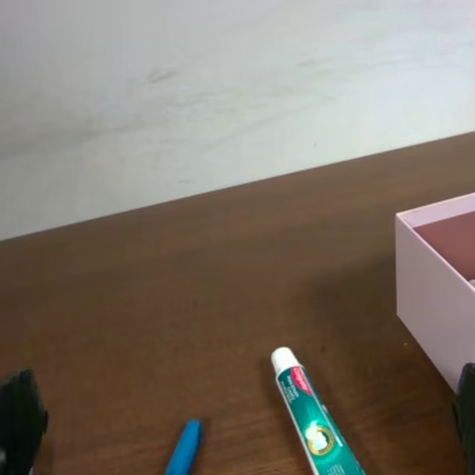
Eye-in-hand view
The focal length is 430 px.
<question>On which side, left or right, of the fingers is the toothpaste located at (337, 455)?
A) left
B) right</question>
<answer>B</answer>
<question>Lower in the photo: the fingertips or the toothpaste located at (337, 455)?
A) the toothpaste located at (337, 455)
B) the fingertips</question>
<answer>A</answer>
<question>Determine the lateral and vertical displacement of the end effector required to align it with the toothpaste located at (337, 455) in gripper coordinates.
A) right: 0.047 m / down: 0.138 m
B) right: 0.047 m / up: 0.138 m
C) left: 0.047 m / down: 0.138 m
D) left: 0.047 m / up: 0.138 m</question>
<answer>A</answer>
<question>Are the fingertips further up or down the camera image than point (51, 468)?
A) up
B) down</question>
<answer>A</answer>
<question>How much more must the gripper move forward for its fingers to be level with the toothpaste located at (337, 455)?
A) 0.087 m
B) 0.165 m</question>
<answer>A</answer>
